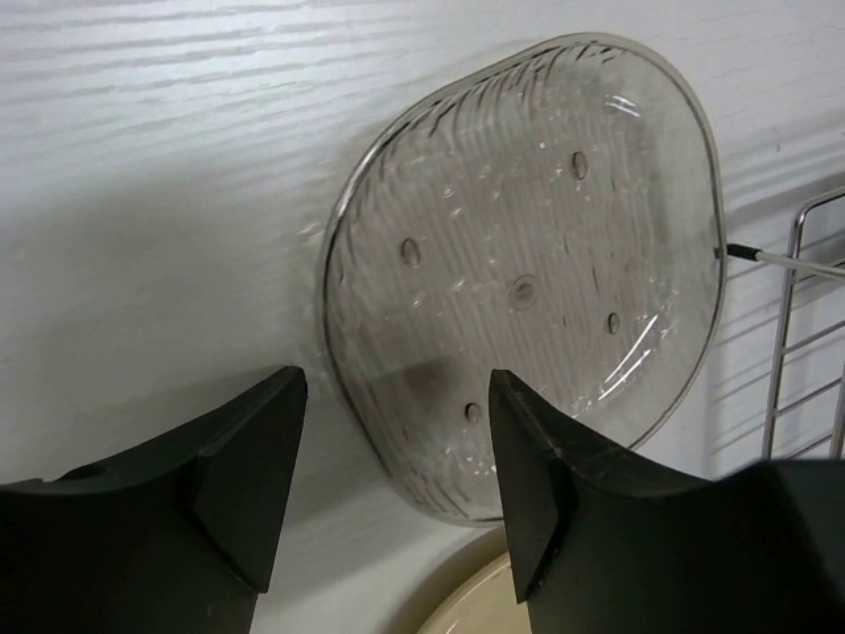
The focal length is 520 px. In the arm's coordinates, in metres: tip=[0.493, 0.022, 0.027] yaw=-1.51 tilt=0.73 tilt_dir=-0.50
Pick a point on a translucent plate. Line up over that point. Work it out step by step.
Translucent plate: pixel (526, 227)
Spot straight below the gripper: (381, 369)
Offset right in the image ≈ 0.052 m
Offset up in the image ≈ 0.040 m
Image right, in the arm's axes = (cos(yaw), sin(yaw)) = (cos(-1.51), sin(-1.51)) = (0.061, -0.998)
Image up, in the arm's axes = (-sin(yaw), cos(yaw)) = (0.998, 0.061)
Move = offset right × image right + offset up × image up = 0.052 × (0.061, -0.998) + 0.040 × (0.998, 0.061) = (0.043, -0.049) m
Goal = tip + move = (0.493, 0.022) + (0.043, -0.049) = (0.536, -0.027) m
Distance to move = √(0.043² + (-0.049)²) = 0.065 m
Lined up before the move (within 0.02 m)? 0.065 ≥ 0.02, so no
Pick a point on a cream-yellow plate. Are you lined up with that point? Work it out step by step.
Cream-yellow plate: pixel (482, 606)
Spot straight below the gripper: (381, 369)
Offset right in the image ≈ 0.043 m
Offset up in the image ≈ -0.113 m
Image right, in the arm's axes = (cos(yaw), sin(yaw)) = (cos(-1.51), sin(-1.51)) = (0.061, -0.998)
Image up, in the arm's axes = (-sin(yaw), cos(yaw)) = (0.998, 0.061)
Move = offset right × image right + offset up × image up = 0.043 × (0.061, -0.998) + (-0.113) × (0.998, 0.061) = (-0.110, -0.050) m
Goal = tip + move = (0.493, 0.022) + (-0.110, -0.050) = (0.383, -0.028) m
Distance to move = √((-0.110)² + (-0.050)²) = 0.121 m
Lined up (within 0.02 m)? 0.121 ≥ 0.02, so no
